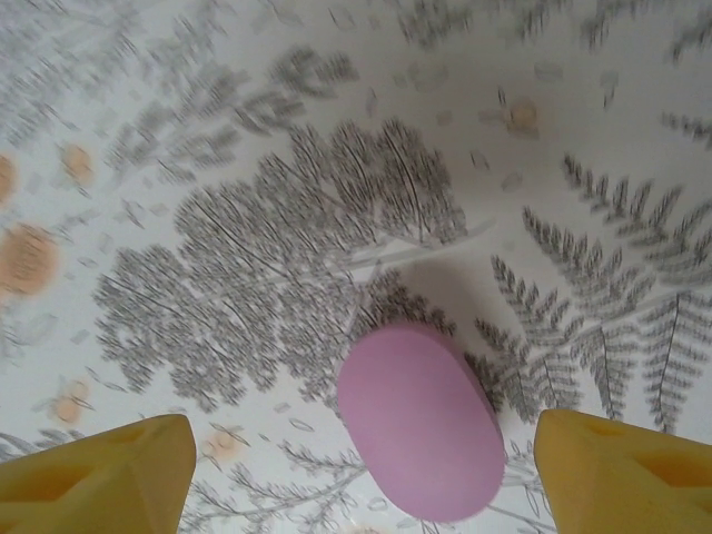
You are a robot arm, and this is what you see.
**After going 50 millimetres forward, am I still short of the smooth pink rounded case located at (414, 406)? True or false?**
False

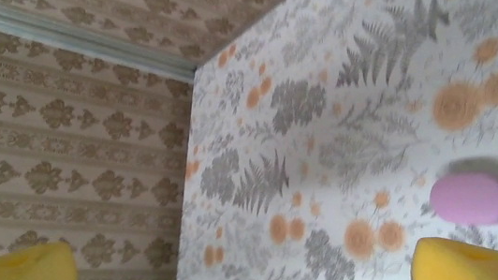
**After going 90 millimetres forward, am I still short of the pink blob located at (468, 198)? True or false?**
True

